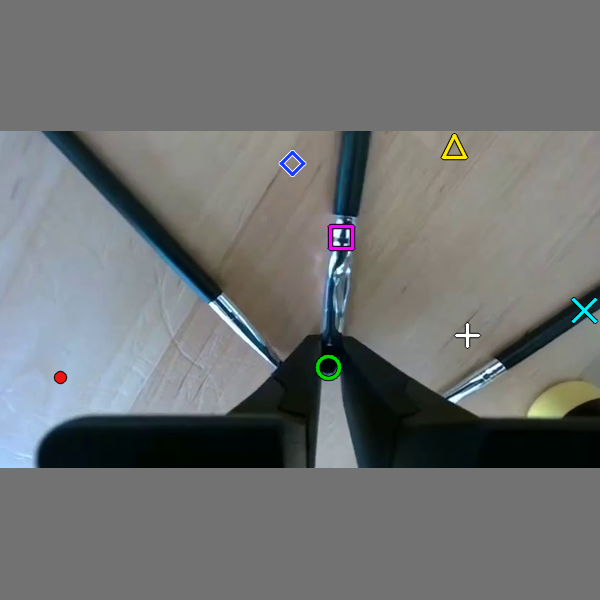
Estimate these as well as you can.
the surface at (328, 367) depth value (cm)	11.0
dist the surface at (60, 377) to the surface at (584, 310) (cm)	18.0
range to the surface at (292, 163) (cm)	8.9
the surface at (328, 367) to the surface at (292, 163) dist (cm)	6.6
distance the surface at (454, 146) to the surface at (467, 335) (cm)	6.4
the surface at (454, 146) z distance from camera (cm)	9.2
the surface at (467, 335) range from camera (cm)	11.4
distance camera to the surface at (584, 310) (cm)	11.2
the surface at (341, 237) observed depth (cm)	9.7
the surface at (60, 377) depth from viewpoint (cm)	10.4
